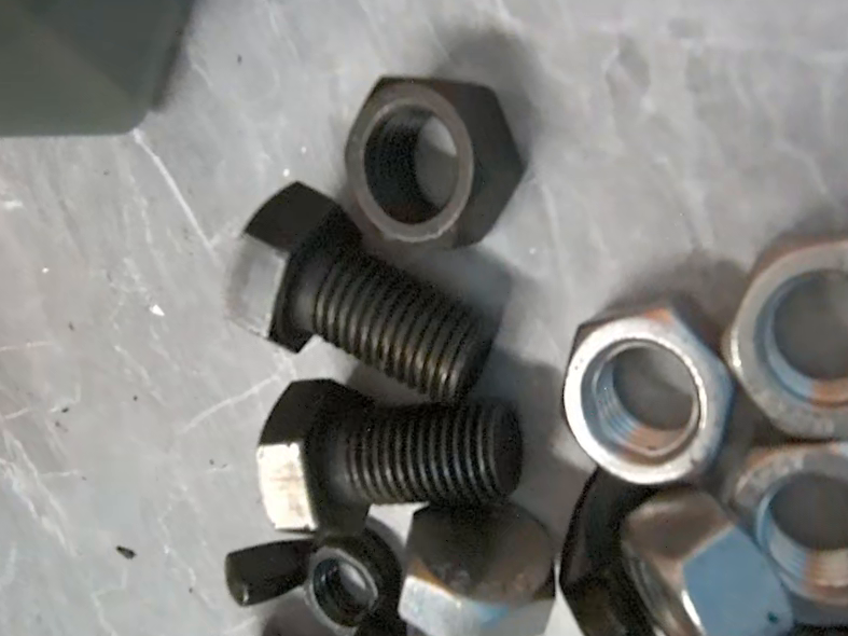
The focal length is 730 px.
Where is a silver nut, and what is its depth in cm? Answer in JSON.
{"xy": [843, 406], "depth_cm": 9.2}
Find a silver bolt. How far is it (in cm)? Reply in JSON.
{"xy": [476, 581], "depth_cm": 11.0}
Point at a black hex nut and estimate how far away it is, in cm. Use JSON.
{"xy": [598, 586], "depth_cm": 10.7}
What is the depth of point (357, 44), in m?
0.124
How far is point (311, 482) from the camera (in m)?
0.116
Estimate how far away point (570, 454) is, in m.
0.122
